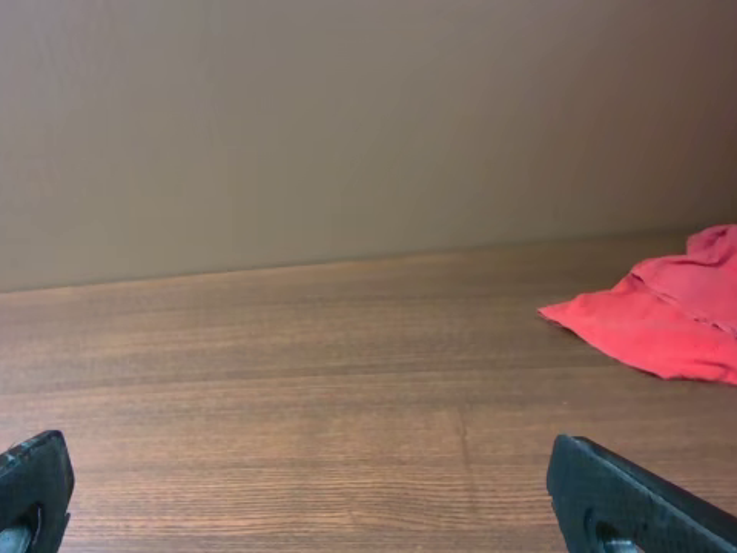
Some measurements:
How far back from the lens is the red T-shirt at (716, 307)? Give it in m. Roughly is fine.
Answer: That's 0.46 metres.
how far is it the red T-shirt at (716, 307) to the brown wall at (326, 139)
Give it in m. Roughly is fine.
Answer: Best guess: 0.40 metres.
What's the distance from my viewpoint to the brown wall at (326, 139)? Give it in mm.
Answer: About 557 millimetres.
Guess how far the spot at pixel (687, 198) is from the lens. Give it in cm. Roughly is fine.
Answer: 61 centimetres or so.
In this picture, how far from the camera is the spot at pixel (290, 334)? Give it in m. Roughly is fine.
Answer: Somewhere near 0.49 metres.
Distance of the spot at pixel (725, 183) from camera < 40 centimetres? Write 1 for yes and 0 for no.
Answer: 0
